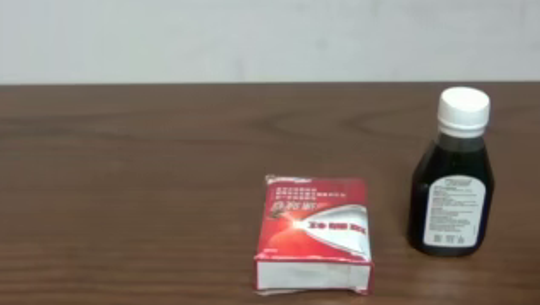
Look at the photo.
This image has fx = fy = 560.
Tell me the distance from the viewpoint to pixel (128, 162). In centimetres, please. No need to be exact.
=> about 48 cm
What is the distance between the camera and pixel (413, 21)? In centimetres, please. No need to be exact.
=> about 57 cm
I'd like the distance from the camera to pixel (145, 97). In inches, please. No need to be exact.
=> about 23 in
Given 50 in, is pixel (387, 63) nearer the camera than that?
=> yep
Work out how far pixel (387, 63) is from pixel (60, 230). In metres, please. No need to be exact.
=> about 0.36 m
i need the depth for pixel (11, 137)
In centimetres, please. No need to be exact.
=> about 53 cm
